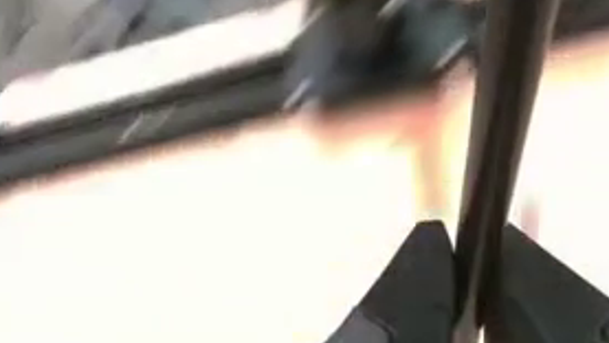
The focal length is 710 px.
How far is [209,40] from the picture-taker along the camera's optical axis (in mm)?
650

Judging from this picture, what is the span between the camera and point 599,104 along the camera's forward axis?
0.401 meters

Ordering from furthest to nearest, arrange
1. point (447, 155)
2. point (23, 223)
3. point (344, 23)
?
point (23, 223) > point (344, 23) > point (447, 155)

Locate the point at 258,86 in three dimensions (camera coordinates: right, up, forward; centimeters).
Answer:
(-3.2, 6.4, 53.7)

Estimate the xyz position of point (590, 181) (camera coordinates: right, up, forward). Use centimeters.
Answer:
(15.1, -0.5, 35.9)

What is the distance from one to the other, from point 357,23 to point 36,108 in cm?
31.7

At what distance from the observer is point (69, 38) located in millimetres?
2797

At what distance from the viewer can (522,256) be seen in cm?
8.8

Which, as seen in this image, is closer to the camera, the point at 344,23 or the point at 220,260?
the point at 220,260

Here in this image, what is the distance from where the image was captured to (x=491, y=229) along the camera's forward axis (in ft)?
0.287

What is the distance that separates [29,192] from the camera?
563mm

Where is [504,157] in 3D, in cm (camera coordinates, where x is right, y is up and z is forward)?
(2.3, 0.2, 8.0)

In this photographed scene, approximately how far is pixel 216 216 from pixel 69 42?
2.538 m

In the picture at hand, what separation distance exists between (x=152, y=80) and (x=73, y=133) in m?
0.077

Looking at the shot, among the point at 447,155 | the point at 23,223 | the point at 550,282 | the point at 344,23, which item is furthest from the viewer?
the point at 23,223

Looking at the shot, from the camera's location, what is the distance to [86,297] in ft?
1.443

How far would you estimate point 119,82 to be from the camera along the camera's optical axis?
635 millimetres

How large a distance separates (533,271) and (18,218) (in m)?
0.510

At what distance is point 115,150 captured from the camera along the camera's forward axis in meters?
0.550

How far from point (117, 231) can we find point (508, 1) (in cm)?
43.9

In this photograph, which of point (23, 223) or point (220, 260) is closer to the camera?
point (220, 260)

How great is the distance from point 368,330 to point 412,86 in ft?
1.355
